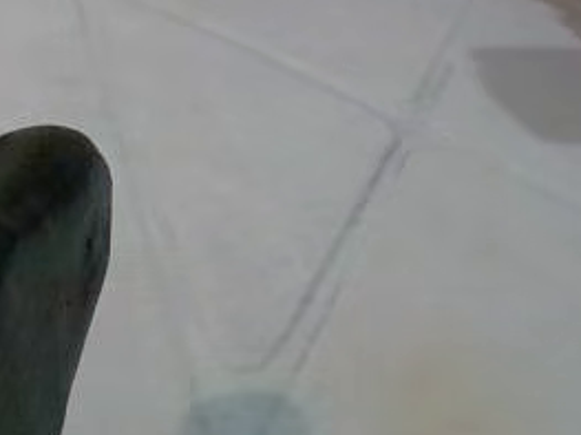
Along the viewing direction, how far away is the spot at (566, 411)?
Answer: 15.6 cm
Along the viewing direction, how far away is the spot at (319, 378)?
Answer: 15.4 cm
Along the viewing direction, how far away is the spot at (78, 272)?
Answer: 9.3 cm
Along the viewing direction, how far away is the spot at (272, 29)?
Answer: 23.9 cm
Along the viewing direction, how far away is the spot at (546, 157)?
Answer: 21.5 cm
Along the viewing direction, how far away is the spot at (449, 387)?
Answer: 15.6 cm
